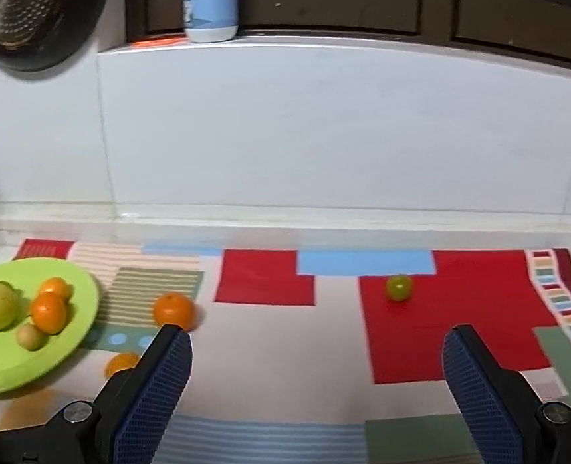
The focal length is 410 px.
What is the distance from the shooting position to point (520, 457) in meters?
0.060

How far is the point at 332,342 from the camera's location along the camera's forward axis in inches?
14.33

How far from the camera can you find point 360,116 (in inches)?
16.58

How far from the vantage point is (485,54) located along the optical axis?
419mm

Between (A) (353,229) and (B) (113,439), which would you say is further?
(A) (353,229)

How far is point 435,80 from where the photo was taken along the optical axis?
39.5 cm

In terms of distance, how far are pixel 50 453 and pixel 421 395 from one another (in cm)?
30.2

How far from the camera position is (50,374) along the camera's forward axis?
310 millimetres

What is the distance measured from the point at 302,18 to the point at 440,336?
0.381 m

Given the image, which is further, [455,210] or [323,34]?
[455,210]

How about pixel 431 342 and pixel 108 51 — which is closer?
pixel 431 342

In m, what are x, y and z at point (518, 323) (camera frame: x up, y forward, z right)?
(-0.097, 0.368, 0.238)

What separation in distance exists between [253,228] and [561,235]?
40.3 cm

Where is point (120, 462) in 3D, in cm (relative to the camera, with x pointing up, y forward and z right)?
(-4.4, 6.5, -3.2)

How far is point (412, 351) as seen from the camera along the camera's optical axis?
0.347 meters

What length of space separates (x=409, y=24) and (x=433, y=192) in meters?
0.206

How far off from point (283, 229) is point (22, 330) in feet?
0.999

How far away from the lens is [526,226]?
1.511ft

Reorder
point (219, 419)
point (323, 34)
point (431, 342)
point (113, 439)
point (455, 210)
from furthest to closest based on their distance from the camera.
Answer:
point (455, 210) → point (323, 34) → point (431, 342) → point (219, 419) → point (113, 439)

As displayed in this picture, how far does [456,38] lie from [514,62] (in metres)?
0.077

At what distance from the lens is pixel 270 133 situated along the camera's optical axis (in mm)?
436

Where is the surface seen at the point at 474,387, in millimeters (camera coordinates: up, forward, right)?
(-37, 85, 44)

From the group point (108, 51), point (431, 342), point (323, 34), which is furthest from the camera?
point (323, 34)
